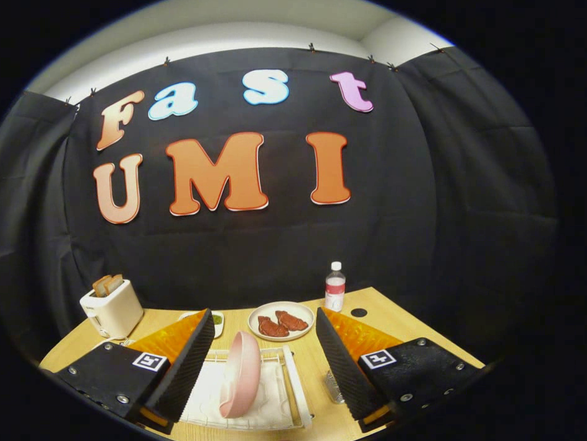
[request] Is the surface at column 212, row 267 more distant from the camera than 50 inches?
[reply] nope
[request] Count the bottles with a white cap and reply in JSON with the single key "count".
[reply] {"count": 1}
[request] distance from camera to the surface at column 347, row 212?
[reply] 28.5 inches
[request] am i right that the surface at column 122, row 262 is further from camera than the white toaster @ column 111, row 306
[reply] yep
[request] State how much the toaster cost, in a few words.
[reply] Can't tell from the photo
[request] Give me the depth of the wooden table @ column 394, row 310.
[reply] 20.8 inches
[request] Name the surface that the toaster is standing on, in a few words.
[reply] A light wooden table
